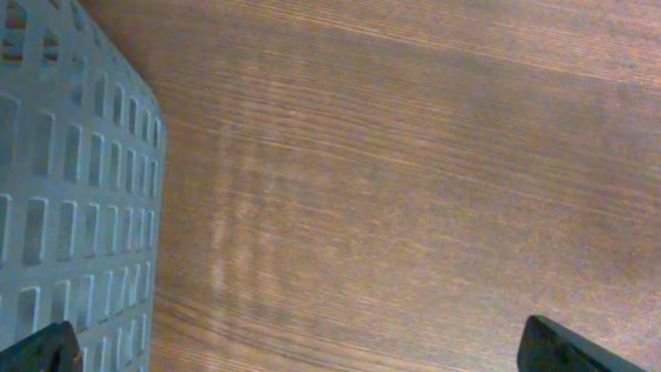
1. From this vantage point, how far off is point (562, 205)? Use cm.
Around 35.7 cm.
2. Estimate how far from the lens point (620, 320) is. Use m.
Around 0.346 m.
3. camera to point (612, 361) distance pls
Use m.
Around 0.076 m.
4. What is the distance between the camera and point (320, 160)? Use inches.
Around 14.5 in.
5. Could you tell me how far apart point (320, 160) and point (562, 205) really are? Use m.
Around 0.192 m.
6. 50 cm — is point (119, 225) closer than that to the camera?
Yes.
